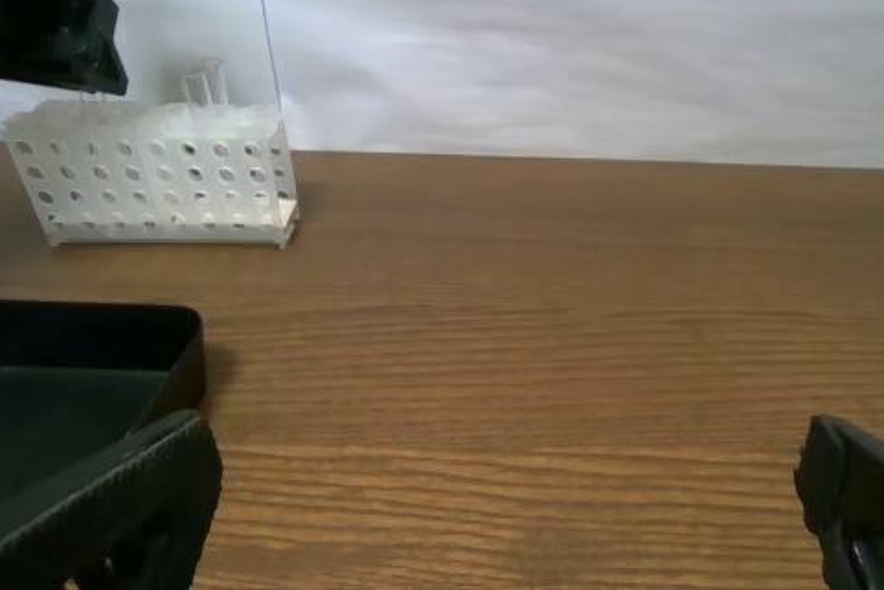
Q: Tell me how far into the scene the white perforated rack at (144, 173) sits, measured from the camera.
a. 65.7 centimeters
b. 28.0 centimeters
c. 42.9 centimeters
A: c
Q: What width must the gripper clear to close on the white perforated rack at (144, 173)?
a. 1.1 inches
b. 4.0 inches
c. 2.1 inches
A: b
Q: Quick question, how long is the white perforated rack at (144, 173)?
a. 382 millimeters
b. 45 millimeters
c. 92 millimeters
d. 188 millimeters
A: d
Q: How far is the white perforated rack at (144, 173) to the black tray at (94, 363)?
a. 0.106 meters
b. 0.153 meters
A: b
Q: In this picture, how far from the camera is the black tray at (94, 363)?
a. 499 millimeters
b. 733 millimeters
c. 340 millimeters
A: c
